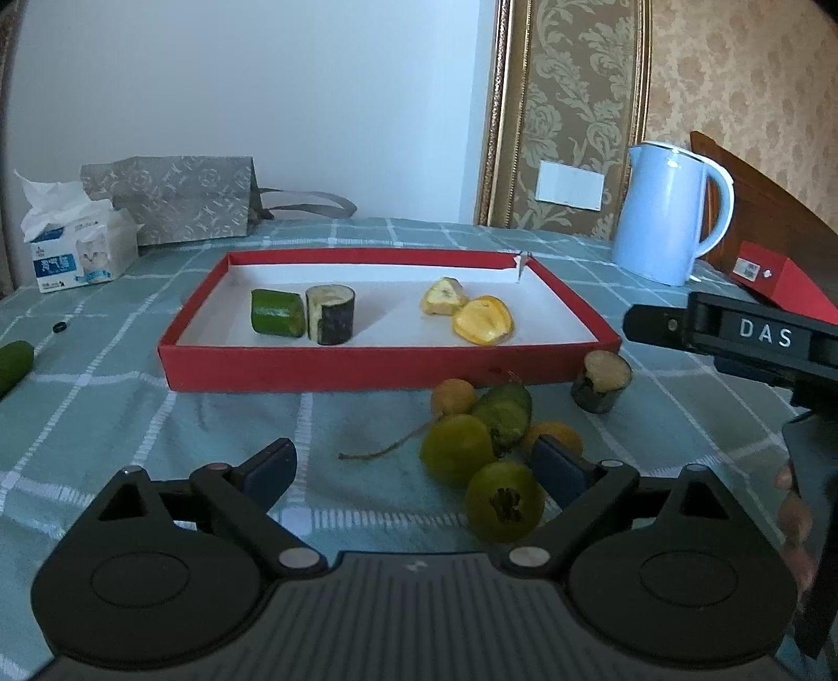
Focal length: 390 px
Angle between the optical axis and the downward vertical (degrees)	61
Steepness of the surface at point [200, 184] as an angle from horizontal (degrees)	88
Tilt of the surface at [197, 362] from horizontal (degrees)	87
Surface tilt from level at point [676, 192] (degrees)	84
